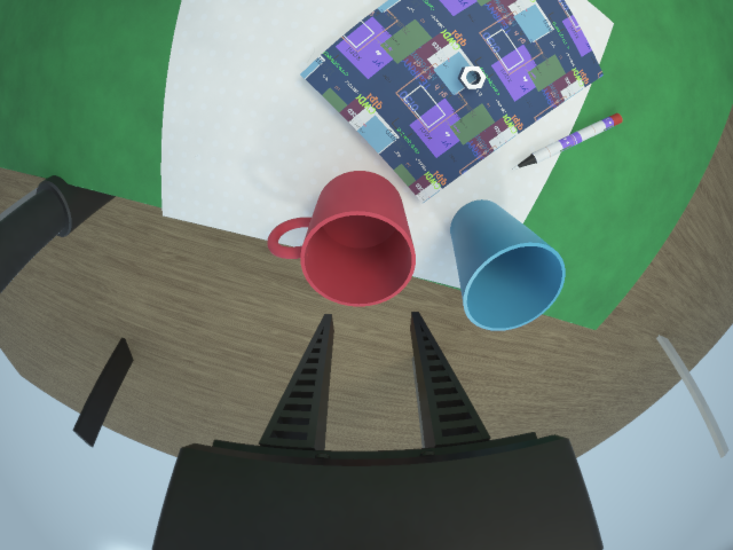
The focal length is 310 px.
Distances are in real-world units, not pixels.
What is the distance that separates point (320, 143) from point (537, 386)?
214.5 cm

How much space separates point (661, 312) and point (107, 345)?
12.689 ft

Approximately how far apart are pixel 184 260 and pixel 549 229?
128.9 centimetres

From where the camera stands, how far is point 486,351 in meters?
1.498

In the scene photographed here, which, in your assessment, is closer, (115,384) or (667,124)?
(667,124)

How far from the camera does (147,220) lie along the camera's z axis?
1.016 meters

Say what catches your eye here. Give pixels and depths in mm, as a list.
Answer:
- mug (353,243): 317 mm
- nut (478,73): 202 mm
- marker (570,140): 233 mm
- book (425,93): 221 mm
- cup (509,275): 284 mm

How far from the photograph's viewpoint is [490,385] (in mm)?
1718

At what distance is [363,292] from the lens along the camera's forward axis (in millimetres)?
263

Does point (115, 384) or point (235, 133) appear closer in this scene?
point (235, 133)

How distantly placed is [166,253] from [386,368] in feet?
3.990

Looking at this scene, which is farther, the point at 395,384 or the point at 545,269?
the point at 395,384

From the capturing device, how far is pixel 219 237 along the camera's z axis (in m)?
1.078

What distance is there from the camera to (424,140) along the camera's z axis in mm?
246

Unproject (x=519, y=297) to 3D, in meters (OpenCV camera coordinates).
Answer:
(0.145, 0.021, 0.264)

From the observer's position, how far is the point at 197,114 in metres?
0.231

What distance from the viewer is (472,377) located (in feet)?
5.409

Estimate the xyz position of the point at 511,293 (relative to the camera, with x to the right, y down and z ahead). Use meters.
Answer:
(0.140, 0.018, 0.271)
